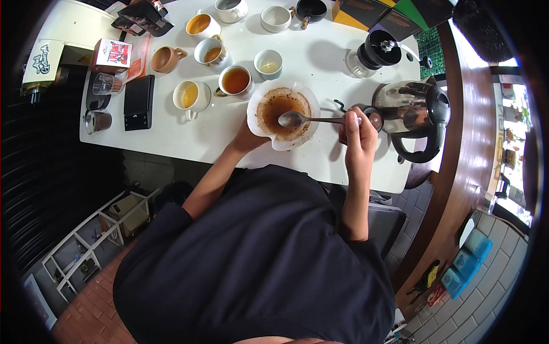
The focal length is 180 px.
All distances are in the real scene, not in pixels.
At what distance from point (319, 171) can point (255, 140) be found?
0.692ft

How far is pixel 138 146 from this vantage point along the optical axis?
0.489 metres

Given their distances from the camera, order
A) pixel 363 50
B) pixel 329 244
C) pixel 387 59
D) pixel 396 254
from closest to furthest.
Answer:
pixel 329 244
pixel 387 59
pixel 363 50
pixel 396 254

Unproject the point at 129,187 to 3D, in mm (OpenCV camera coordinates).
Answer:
(-1603, 171, 1452)

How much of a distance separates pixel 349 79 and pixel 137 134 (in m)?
0.714

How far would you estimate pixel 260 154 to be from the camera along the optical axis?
18.61 inches

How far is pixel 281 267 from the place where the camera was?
184mm

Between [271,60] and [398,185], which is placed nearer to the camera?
[271,60]

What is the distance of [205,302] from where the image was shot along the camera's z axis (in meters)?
0.130

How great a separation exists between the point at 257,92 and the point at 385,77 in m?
0.422

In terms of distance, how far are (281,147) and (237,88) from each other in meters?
0.228

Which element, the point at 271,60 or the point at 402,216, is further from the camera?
the point at 402,216

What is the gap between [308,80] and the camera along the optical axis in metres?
0.421

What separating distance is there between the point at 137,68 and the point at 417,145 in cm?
99.9

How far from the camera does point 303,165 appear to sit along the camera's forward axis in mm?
472

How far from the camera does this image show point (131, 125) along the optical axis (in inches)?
17.32

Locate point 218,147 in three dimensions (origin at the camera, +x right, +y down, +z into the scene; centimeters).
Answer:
(-15.5, -6.8, 46.7)

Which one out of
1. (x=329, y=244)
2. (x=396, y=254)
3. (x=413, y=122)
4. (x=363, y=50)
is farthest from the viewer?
(x=396, y=254)

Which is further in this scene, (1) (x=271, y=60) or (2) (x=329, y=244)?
(1) (x=271, y=60)

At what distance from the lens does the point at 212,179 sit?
1.208ft

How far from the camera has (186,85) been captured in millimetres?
406

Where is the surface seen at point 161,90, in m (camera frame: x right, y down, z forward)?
(-0.361, -0.262, 0.436)

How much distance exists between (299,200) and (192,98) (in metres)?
0.405
